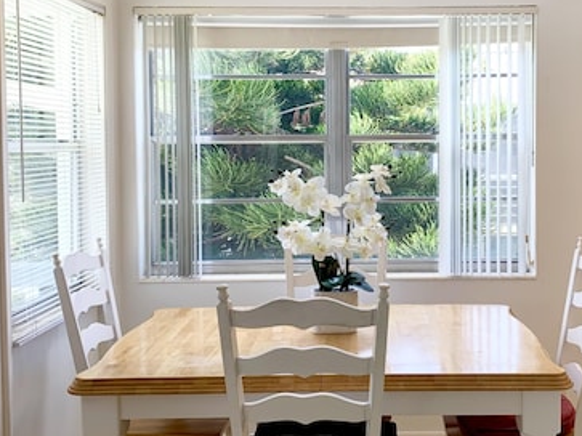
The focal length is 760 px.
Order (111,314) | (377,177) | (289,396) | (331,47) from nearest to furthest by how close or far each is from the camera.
(289,396) < (377,177) < (111,314) < (331,47)

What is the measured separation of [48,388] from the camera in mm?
2957

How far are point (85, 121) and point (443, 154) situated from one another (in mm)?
1599

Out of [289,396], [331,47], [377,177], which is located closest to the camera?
[289,396]

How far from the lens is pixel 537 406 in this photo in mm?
2074

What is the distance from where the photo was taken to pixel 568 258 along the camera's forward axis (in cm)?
347

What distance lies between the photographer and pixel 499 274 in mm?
3501

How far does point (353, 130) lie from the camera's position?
3.72 m

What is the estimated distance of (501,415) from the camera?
2331mm

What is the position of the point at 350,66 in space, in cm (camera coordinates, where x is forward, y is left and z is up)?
(369, -29, 74)

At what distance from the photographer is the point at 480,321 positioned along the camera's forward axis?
2.71 metres

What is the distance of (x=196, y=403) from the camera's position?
85.1 inches

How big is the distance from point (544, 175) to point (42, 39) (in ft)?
7.30

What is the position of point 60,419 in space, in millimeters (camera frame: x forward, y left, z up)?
(3077, 882, -772)

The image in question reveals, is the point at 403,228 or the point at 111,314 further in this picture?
the point at 403,228

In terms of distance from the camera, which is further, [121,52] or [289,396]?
[121,52]

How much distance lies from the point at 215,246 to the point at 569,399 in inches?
70.5

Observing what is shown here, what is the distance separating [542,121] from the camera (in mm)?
3437

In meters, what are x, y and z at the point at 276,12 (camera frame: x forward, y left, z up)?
(3.53, 0.07, 0.96)

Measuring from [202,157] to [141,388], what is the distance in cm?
177

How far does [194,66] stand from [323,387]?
198 cm

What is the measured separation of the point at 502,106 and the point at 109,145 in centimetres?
180

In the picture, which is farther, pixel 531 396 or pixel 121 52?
pixel 121 52
